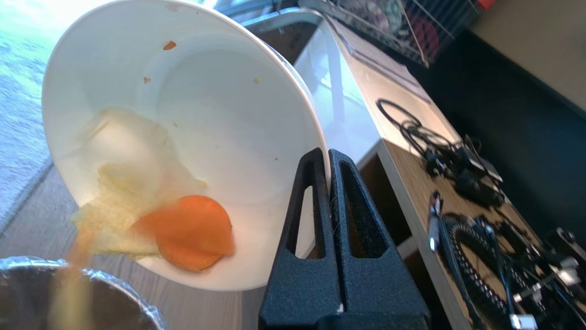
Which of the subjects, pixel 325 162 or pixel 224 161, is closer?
pixel 325 162

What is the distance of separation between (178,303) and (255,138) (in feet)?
1.87

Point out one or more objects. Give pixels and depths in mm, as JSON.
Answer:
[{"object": "trash bin", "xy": [27, 288], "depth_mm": 250}, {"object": "dish", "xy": [190, 115], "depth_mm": 175}]

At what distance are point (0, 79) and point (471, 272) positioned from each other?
3.348 ft

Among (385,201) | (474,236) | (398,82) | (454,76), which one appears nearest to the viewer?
(474,236)

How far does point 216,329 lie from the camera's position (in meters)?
0.62

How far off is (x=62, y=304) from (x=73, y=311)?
0.01 meters

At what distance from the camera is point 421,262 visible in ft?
1.16

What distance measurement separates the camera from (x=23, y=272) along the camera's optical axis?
244mm

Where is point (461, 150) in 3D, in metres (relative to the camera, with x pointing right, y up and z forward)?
(0.274, 0.024, 0.513)

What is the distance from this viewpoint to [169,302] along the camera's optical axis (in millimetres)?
610

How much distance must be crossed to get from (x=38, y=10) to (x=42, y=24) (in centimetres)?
8.4

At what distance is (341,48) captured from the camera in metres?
0.70

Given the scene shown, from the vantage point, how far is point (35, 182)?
632 mm

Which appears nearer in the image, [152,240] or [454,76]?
[152,240]

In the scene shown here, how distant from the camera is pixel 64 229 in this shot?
0.60 meters

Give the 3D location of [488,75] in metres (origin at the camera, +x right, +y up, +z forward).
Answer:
(0.508, 0.232, 0.819)

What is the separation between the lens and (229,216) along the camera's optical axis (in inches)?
7.08
